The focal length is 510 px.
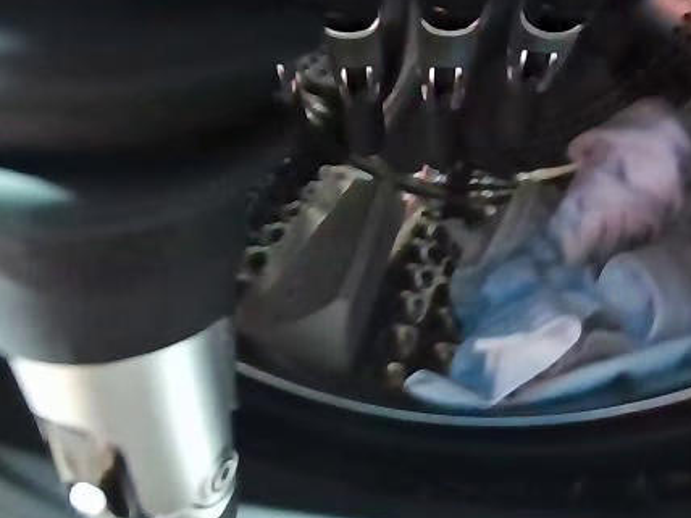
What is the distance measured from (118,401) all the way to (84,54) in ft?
0.15

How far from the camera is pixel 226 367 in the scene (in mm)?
82

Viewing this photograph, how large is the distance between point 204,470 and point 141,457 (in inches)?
0.44

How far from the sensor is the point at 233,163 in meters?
0.06

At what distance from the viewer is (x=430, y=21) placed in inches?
4.46

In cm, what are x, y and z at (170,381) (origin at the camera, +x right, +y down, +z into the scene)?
(-2.5, 1.7, 7.3)

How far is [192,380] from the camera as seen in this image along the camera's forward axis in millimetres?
75

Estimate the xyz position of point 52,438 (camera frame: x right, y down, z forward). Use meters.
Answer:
(-0.043, 0.026, 0.077)

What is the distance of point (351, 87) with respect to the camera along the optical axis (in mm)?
133

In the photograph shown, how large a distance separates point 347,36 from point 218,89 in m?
0.07

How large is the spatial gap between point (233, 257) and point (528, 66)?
0.09 m

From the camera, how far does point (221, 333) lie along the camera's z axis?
7.7cm

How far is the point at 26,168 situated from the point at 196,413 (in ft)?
0.14

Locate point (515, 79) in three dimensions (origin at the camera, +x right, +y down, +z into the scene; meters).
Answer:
(0.043, -0.045, 0.128)

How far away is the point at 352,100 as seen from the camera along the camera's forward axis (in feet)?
0.45

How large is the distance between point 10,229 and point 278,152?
1.16 inches

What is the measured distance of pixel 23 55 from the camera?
1.80 inches

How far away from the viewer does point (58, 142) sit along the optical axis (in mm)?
51
